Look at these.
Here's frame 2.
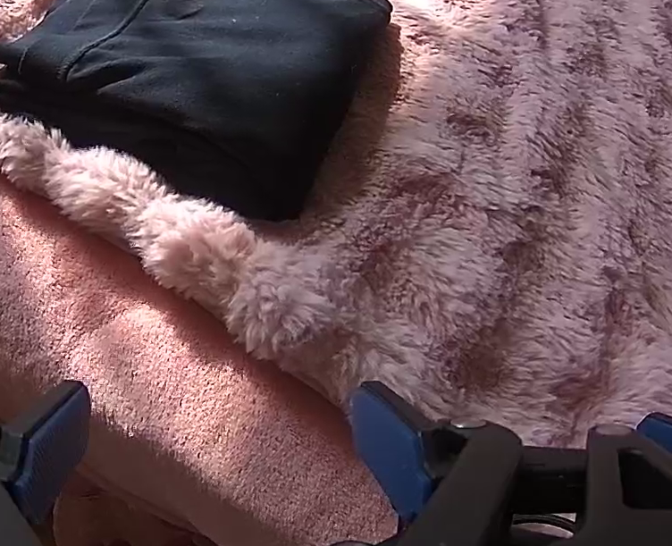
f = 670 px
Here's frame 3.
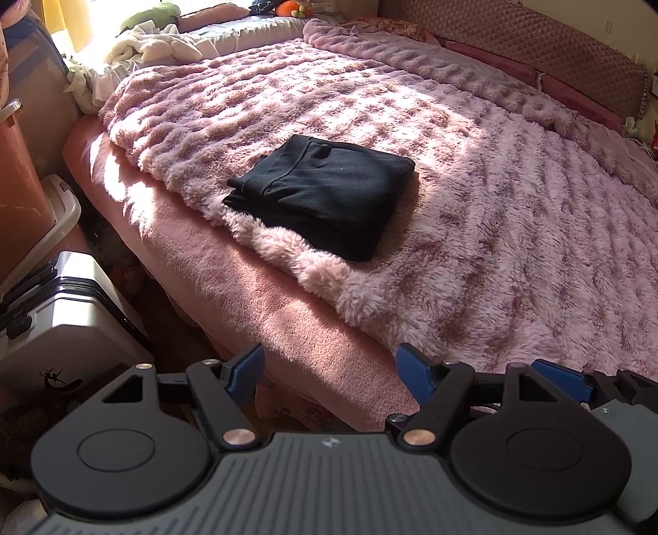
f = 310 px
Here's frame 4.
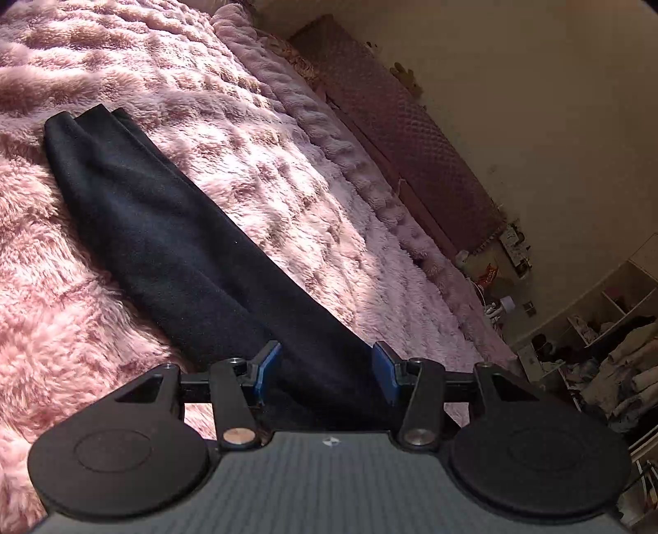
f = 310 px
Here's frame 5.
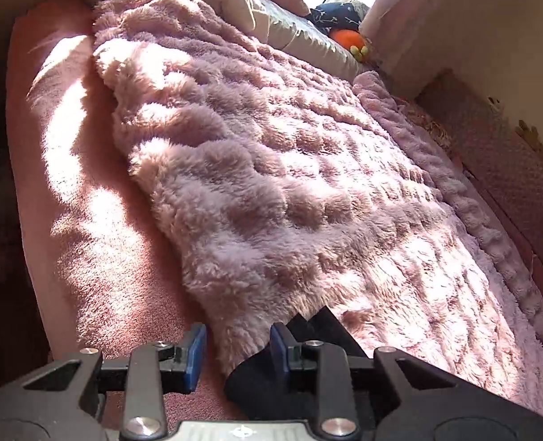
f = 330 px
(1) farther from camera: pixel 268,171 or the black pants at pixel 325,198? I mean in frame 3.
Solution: Pixel 268,171
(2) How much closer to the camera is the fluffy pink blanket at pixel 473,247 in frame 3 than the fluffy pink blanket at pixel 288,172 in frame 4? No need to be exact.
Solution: 11 centimetres
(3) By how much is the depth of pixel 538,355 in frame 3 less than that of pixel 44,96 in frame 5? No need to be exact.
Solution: 10 centimetres
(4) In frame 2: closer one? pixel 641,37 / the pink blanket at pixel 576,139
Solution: The pink blanket at pixel 576,139
